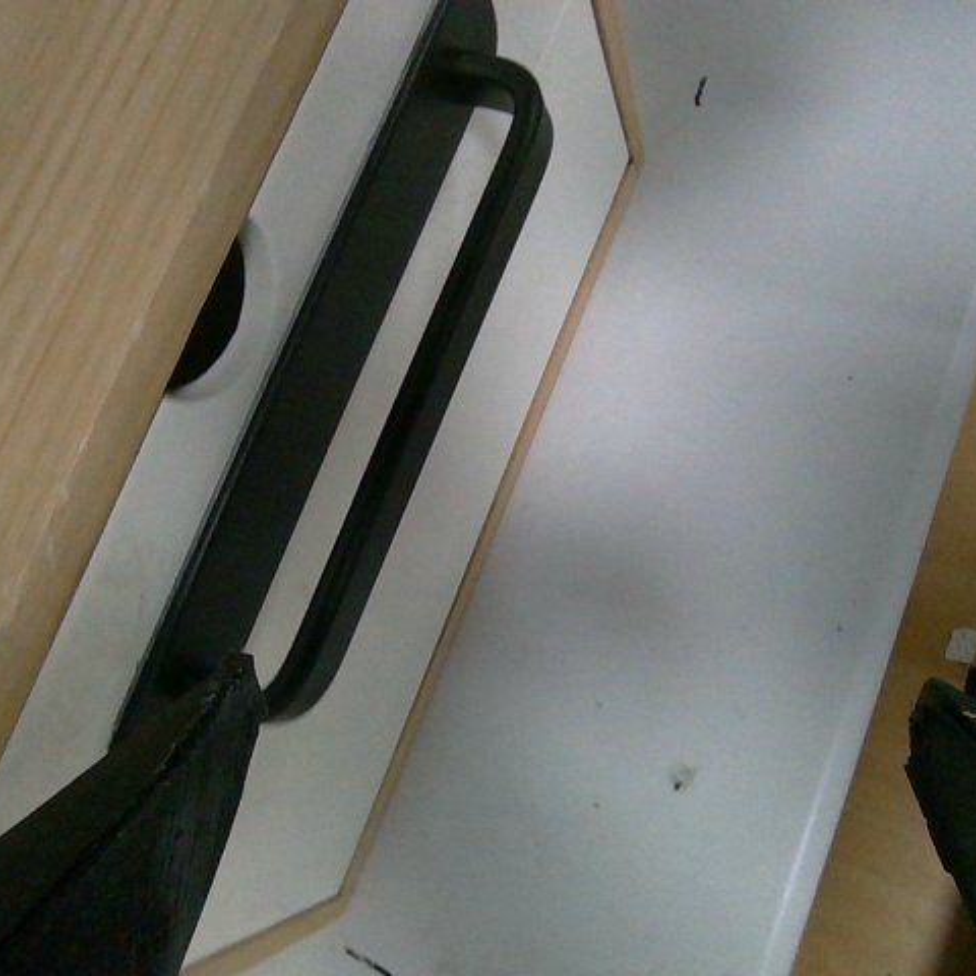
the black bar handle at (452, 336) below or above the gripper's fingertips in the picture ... above
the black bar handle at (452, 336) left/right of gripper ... left
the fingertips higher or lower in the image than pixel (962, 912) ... higher
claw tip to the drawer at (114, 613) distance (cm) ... 10.3
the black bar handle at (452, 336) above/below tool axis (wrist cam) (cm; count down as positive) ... -1.0
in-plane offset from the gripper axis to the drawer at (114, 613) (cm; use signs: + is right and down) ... [-8.5, 3.0]
